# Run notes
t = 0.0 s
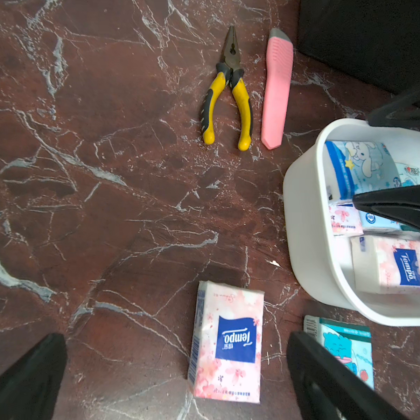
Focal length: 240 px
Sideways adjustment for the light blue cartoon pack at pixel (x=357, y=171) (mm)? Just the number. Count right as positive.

162

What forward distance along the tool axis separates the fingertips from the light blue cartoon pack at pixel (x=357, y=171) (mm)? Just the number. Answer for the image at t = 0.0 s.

138

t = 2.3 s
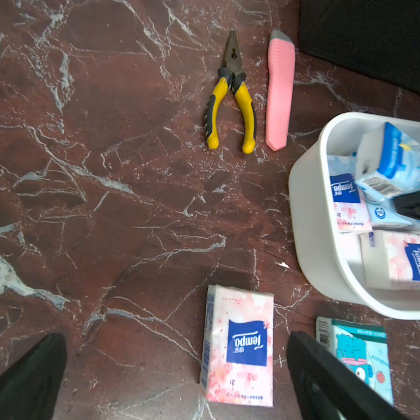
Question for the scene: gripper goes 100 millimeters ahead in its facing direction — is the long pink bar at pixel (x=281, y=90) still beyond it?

Yes

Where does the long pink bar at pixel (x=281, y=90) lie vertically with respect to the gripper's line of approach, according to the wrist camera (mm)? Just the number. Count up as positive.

79

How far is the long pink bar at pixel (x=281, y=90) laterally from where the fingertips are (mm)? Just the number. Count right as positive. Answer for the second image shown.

124

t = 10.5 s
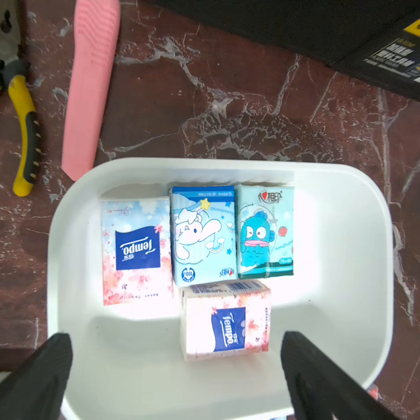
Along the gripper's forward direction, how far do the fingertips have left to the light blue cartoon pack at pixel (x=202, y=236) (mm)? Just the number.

95

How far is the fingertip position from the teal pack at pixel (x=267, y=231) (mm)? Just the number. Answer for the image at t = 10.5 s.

131

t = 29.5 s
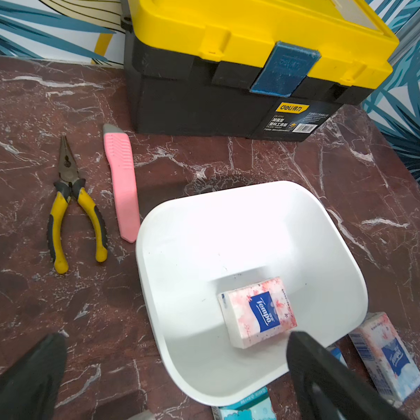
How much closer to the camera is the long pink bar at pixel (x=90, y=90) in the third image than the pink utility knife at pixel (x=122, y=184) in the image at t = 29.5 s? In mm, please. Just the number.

101

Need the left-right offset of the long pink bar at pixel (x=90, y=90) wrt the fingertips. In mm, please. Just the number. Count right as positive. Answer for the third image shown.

-68

